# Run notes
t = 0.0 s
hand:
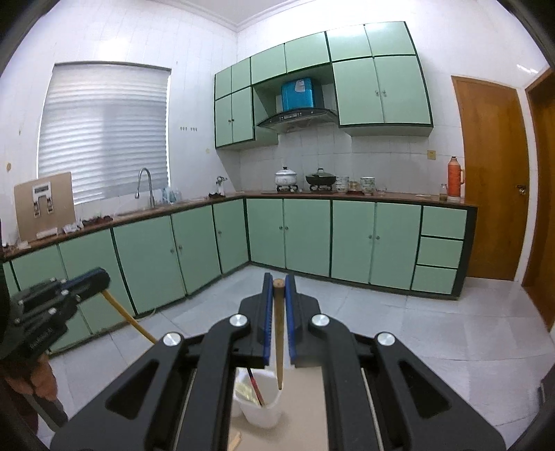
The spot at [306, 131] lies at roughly 2.2 meters from the camera.
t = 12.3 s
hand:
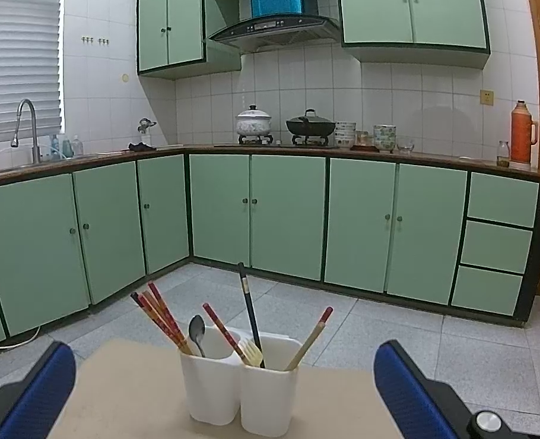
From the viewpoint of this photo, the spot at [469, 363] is 1.3 meters away.
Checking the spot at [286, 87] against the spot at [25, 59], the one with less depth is the spot at [25, 59].
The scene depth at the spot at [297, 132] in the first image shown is 2.3 meters.
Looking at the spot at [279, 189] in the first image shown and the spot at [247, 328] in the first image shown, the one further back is the spot at [279, 189] in the first image shown.
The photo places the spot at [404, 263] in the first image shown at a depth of 1.4 meters.
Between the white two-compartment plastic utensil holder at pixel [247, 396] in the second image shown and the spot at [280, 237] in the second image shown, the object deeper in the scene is the spot at [280, 237] in the second image shown.
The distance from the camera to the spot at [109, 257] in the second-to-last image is 1.1 meters.
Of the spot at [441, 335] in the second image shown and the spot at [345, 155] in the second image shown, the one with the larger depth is the spot at [345, 155] in the second image shown.
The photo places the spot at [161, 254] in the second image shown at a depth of 2.2 meters.
